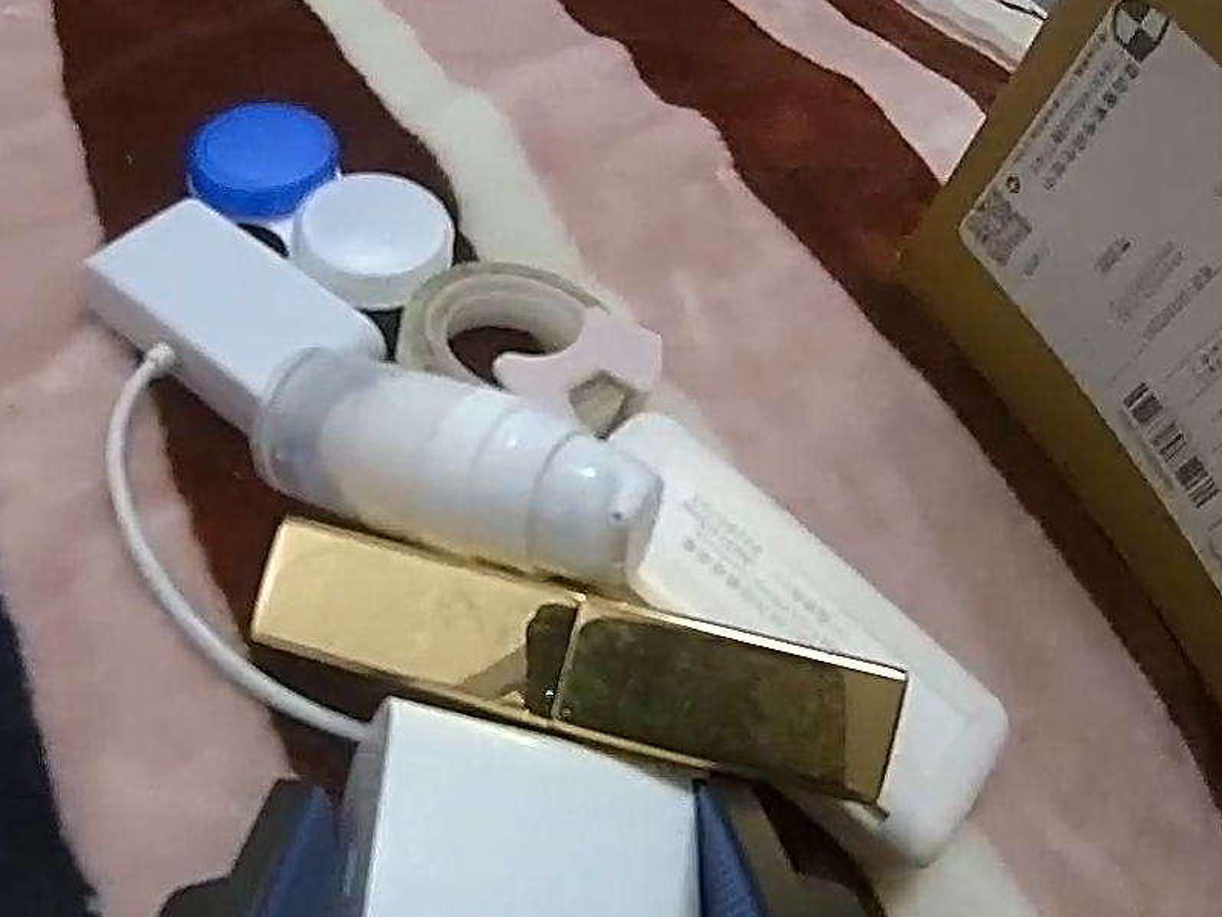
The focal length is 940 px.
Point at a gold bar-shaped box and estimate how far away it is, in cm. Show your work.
Pixel: (468, 637)
Endpoints: (262, 585), (892, 742)
Size in the image = sqrt((892 - 262)^2 + (742 - 585)^2) = 649 px
Physical size ≈ 8.9 cm
Depth = focal length * physical size / size in the image = 940 * 8.9 / 649 = 12.9 cm
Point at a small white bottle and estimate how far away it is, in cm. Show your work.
Pixel: (477, 471)
Endpoints: (434, 545), (478, 387)
Size in the image = sqrt((478 - 434)^2 + (545 - 387)^2) = 164 px
Physical size ≈ 2.3 cm
Depth = focal length * physical size / size in the image = 940 * 2.3 / 164 = 13.2 cm
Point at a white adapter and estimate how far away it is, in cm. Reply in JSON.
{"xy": [187, 278], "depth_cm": 15.5}
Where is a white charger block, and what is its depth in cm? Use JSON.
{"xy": [519, 914], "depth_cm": 10.0}
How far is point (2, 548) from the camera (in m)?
0.133
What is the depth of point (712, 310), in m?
0.192
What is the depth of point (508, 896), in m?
0.101
